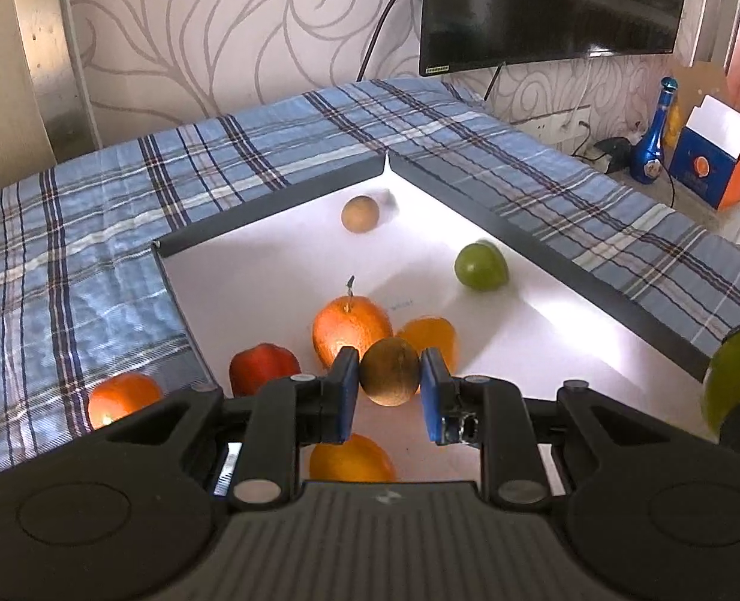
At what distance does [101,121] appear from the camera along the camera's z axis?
1.514 ft

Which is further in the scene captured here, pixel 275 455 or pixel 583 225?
pixel 583 225

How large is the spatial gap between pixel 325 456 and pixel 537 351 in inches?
4.99

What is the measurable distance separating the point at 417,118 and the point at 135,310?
0.328 metres

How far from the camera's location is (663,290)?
0.251 meters

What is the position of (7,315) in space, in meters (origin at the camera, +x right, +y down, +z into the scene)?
(-0.264, 0.019, 0.246)

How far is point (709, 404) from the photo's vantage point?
90 millimetres

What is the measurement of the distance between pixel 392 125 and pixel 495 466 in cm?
40.7

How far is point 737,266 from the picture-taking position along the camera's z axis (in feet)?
0.859

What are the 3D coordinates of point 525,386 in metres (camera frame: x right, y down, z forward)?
(0.076, 0.044, 0.209)

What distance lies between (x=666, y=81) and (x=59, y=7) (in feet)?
4.122

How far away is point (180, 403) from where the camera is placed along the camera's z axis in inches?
3.54

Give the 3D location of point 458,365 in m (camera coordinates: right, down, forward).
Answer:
(0.044, 0.033, 0.222)

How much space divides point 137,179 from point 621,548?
41.8cm

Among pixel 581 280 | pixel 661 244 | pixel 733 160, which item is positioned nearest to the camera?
pixel 581 280

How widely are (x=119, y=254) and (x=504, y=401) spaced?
29.5 centimetres

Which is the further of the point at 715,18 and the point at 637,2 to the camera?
the point at 715,18

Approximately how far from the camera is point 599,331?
211 millimetres

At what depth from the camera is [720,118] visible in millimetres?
878

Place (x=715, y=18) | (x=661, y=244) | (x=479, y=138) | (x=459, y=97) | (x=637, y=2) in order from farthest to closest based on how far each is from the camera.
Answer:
(x=715, y=18) > (x=637, y=2) > (x=459, y=97) > (x=479, y=138) > (x=661, y=244)

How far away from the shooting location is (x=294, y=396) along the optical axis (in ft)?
0.321

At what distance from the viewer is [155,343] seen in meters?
0.238
